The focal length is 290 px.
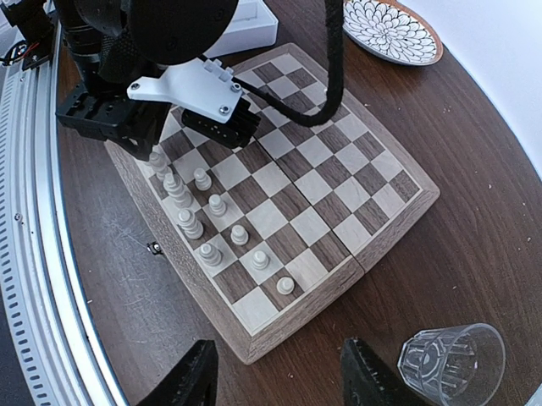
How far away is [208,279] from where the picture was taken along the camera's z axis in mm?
249

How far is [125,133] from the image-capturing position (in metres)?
0.171

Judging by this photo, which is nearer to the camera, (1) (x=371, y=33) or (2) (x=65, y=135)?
(2) (x=65, y=135)

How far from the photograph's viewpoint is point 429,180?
0.308 m

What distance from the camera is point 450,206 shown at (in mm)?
327

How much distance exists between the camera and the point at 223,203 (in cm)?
26.7

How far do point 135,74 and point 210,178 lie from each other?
137 mm

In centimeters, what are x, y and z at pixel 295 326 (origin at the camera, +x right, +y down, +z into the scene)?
(1.8, 11.3, 24.0)

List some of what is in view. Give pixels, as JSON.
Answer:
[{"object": "clear glass", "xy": [449, 359]}]

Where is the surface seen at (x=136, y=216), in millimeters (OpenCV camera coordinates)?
(-150, 17, 287)

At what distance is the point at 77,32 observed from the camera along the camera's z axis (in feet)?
0.401

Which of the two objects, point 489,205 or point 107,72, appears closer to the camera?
point 107,72

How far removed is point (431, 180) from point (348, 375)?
28.6 cm

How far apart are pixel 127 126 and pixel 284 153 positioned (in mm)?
168

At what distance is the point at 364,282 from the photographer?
285 mm

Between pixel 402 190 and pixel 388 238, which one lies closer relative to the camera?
pixel 388 238

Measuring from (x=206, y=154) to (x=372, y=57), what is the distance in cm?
31.6

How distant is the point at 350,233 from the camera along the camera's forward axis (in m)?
0.275
